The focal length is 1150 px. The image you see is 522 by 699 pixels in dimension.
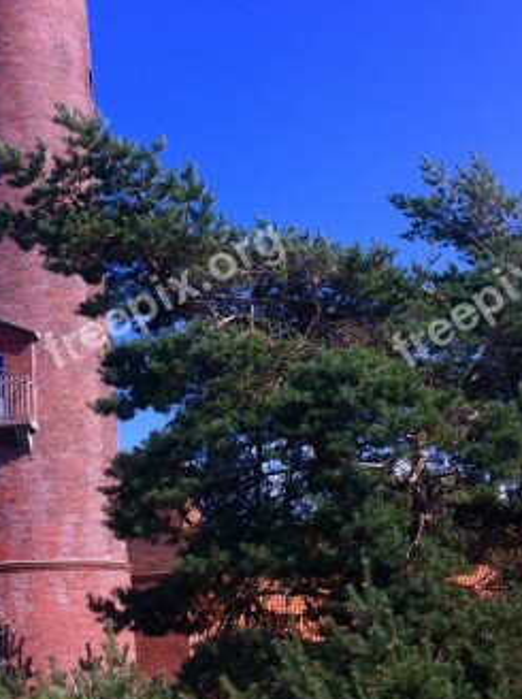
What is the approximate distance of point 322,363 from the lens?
39.7 ft

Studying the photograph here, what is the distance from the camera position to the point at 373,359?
40.7 feet

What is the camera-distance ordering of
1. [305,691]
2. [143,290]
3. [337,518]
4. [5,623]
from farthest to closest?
1. [5,623]
2. [143,290]
3. [337,518]
4. [305,691]

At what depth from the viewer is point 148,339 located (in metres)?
13.5

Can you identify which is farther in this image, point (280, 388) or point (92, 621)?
point (92, 621)

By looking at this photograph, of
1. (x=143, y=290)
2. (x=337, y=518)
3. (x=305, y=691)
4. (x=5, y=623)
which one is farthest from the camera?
(x=5, y=623)

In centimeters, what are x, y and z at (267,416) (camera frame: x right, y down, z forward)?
(7, 73, 1251)

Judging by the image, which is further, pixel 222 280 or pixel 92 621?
pixel 92 621

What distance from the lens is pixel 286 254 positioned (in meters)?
14.2

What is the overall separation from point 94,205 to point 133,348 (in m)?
2.23

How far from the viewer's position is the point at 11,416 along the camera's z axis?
21811 millimetres

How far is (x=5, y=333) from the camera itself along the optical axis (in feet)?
72.9

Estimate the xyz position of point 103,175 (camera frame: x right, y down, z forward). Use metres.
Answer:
(-2.01, -2.21, 14.62)

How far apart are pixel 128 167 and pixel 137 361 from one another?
2.59m

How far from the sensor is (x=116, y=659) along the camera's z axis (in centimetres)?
1044

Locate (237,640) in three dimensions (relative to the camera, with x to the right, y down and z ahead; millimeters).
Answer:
(-254, 3146, 12381)

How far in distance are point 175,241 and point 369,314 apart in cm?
263

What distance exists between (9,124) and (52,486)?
7.30 metres

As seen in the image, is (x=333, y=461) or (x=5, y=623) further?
(x=5, y=623)

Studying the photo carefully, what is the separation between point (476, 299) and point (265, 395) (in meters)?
3.42

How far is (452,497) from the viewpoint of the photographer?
44.1ft

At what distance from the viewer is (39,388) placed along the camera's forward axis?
22194 mm

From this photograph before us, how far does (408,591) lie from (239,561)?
1.91 meters
